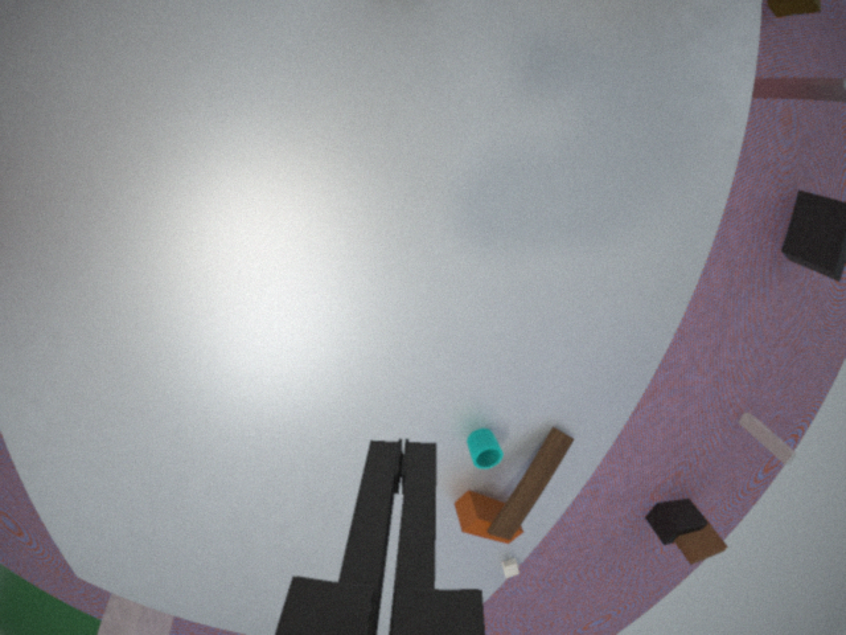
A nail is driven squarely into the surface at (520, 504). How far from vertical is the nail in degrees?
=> 21
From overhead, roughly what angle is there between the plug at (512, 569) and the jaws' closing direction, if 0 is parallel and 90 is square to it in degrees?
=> 75
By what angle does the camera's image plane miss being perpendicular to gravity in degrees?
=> 24
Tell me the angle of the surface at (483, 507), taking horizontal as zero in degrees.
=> 90
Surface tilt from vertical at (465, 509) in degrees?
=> 0
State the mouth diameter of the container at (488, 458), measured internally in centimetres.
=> 3.0
